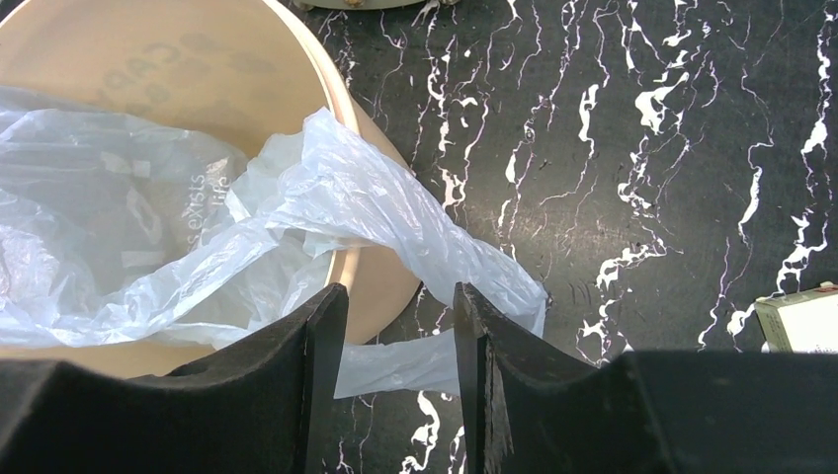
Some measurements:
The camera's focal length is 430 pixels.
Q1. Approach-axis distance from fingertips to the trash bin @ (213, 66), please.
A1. Counting only the direction the gripper points, the trash bin @ (213, 66) is ahead of the jaw tips by 19.7 cm.

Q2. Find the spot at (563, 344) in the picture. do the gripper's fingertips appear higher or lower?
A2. The gripper's fingertips are higher in the picture.

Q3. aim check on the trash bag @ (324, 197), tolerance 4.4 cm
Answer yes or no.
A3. yes

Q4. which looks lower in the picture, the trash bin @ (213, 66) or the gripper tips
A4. In the picture, the gripper tips appear lower than the trash bin @ (213, 66).

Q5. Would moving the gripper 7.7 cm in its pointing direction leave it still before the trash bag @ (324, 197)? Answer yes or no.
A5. no

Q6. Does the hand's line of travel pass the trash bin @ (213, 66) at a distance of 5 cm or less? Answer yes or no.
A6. no

